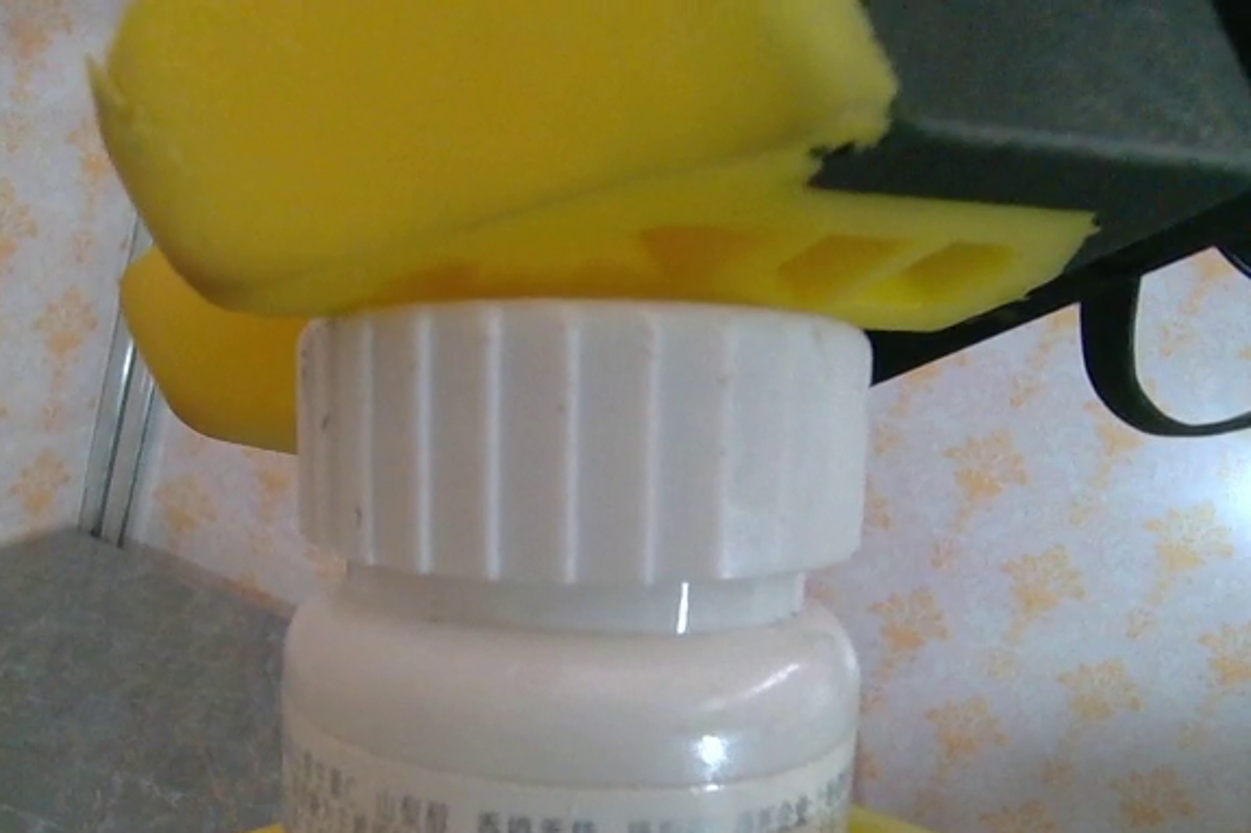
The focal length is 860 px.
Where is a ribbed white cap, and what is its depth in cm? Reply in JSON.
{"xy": [490, 440], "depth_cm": 5.1}
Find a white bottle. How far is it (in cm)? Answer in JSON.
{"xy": [571, 697], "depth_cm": 5.2}
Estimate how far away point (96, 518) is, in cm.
69.6
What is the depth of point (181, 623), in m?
0.59
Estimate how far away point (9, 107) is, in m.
0.50
